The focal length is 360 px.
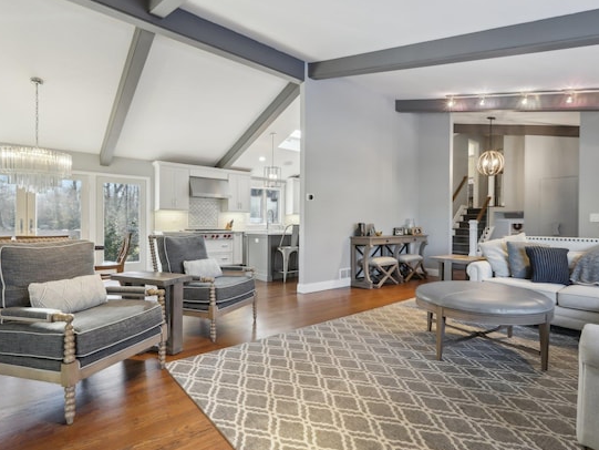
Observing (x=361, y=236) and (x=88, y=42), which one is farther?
(x=361, y=236)

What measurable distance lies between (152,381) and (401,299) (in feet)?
11.1

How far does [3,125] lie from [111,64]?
7.43 ft

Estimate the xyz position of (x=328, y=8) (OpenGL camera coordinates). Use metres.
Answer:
(0.30, 2.23, -3.66)

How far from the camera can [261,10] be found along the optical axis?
385cm

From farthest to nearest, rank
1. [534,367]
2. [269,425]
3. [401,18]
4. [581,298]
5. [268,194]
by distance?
[268,194] → [401,18] → [581,298] → [534,367] → [269,425]

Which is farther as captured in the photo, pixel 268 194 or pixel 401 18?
pixel 268 194

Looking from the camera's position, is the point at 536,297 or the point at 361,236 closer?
the point at 536,297

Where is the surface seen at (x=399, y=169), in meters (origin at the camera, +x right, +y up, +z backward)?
(1.94, 1.08, -6.81)

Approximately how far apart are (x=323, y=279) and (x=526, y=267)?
2.82 metres

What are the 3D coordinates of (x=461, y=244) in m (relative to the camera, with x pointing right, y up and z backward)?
(4.07, -0.49, -8.75)

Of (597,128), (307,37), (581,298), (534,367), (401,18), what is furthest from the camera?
(597,128)

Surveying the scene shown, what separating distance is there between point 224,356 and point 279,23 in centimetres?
361

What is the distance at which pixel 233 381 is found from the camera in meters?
2.43

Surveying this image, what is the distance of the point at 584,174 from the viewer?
5683 millimetres

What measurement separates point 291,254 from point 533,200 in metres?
5.91

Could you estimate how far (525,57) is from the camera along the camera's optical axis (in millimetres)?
4268

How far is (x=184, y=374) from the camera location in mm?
2580

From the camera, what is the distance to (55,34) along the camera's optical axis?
430 centimetres

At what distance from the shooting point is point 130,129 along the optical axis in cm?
640

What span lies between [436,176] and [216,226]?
4957mm

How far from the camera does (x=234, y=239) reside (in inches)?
320

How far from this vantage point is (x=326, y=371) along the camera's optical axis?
101 inches
